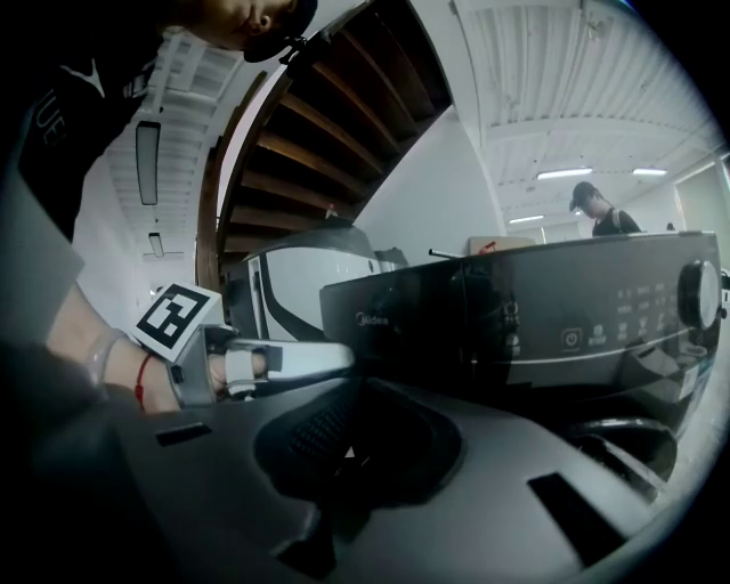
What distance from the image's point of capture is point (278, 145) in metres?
0.830

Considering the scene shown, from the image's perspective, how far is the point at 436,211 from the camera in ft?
4.845

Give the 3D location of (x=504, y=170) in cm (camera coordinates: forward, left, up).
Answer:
(212.8, -243.8, 216.0)

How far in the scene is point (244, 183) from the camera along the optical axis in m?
0.875

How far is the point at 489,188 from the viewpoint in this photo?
123.4 centimetres

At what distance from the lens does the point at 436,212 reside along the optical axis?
4.858 feet

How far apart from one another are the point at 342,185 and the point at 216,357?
66.15 inches

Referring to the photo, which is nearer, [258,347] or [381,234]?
[258,347]

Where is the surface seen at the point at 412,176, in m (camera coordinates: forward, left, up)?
(1.502, -0.471, 1.183)

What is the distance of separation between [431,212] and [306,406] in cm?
178.0

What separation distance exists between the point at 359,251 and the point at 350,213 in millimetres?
1380

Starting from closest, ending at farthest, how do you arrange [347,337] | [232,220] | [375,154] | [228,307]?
[347,337] < [228,307] < [232,220] < [375,154]

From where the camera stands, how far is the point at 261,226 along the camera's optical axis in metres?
1.218

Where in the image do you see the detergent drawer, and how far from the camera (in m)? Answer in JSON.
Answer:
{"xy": [399, 332], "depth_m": 0.172}

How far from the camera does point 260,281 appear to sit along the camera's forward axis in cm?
54.6

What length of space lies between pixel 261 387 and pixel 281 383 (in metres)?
0.015

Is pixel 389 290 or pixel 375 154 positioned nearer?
pixel 389 290

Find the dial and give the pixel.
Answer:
(702, 298)

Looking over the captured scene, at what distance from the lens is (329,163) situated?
1219 mm
